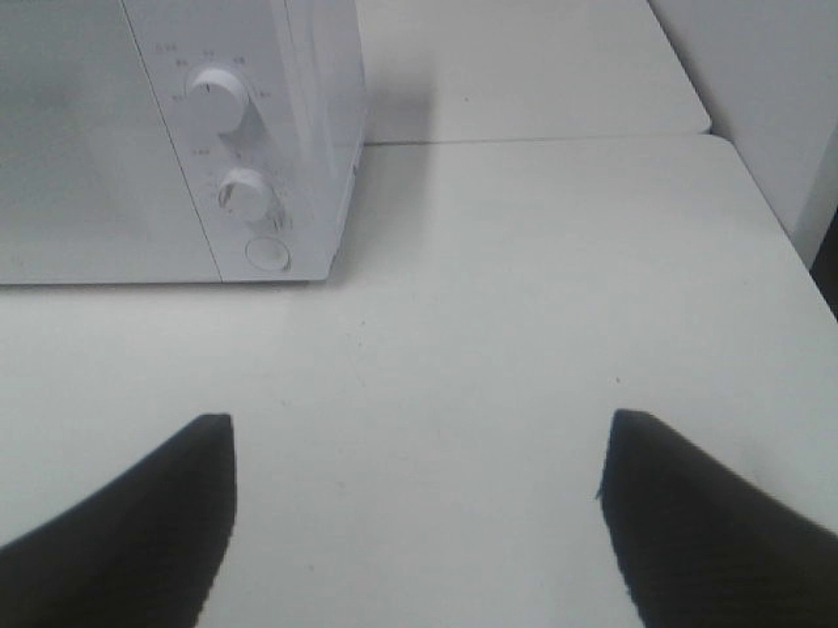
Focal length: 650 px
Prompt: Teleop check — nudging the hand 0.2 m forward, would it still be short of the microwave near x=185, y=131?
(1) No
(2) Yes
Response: 2

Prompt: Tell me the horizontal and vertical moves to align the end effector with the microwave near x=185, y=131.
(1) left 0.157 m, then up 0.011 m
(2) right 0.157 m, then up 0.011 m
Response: 1

